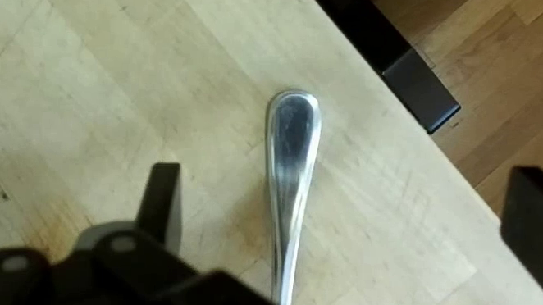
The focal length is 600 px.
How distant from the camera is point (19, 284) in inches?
3.91

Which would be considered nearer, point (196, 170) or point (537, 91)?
point (196, 170)

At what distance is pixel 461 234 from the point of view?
10.74 inches

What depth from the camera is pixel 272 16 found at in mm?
264

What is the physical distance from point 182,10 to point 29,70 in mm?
73

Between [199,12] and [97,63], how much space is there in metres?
0.051

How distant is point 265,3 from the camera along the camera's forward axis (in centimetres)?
26.4

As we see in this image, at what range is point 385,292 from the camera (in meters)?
0.272

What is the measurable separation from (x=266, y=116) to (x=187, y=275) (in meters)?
0.169

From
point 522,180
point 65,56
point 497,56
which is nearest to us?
point 522,180

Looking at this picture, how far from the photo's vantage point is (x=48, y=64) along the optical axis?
25.9 cm

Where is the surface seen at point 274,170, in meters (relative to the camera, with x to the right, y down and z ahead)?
(0.001, 0.008, 0.266)

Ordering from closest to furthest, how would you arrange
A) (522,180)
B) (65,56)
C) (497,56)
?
(522,180), (65,56), (497,56)

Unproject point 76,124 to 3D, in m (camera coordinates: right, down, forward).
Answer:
(-0.087, -0.013, 0.261)

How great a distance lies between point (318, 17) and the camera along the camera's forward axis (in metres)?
0.266

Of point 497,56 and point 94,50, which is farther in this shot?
point 497,56

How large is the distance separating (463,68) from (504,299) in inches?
37.87

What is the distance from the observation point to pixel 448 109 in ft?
3.471

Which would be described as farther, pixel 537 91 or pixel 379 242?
pixel 537 91

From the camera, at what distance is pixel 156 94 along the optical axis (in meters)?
0.263

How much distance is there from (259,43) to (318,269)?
10.3 cm

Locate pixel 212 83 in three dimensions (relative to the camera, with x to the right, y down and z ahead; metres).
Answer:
(-0.027, -0.031, 0.264)

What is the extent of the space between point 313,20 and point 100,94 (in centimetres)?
10.0
